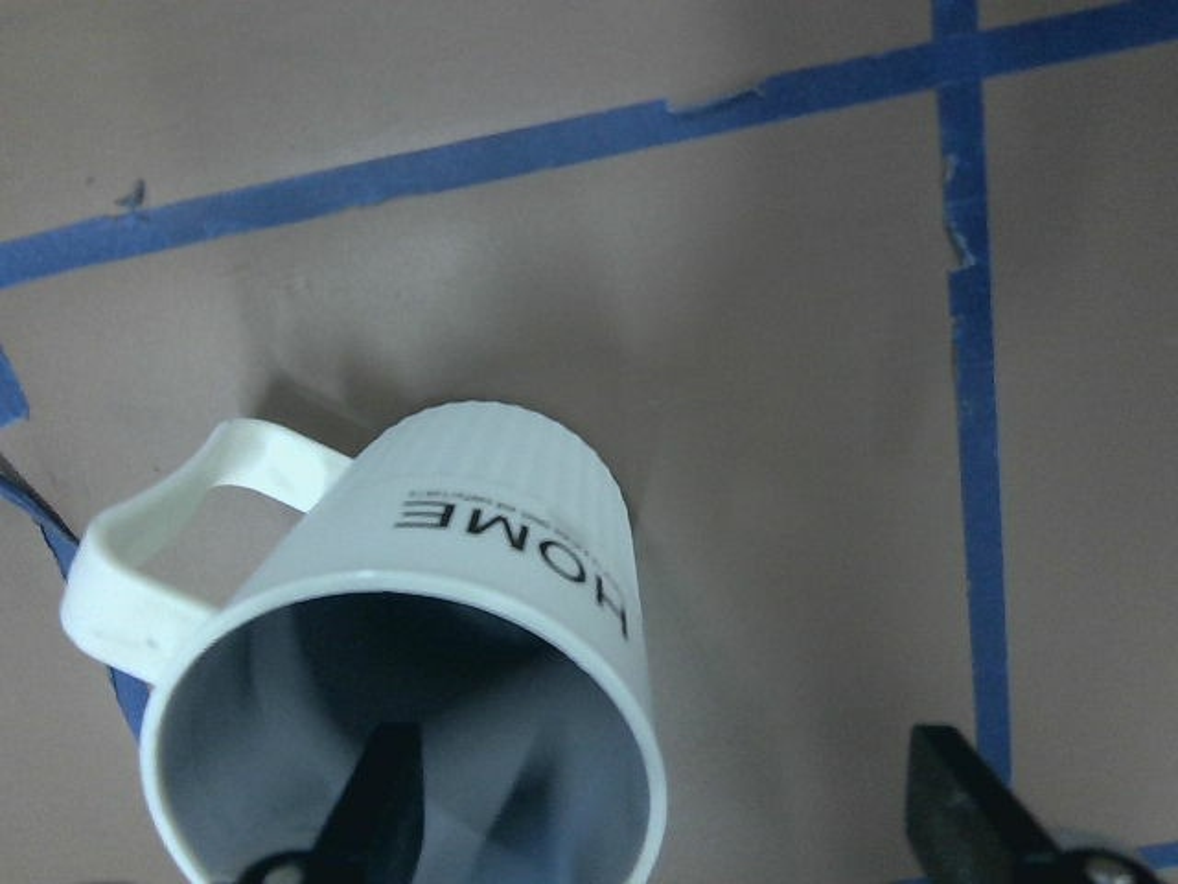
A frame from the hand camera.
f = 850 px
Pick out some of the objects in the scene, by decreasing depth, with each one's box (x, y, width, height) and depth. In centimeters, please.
1. blue tape: [0, 475, 149, 264]; 24.6 cm
2. blue tape: [0, 348, 29, 81]; 21.4 cm
3. blue tape: [933, 0, 79, 783]; 19.0 cm
4. blue tape: [0, 0, 1178, 287]; 18.6 cm
5. white mug: [61, 401, 605, 483]; 12.8 cm

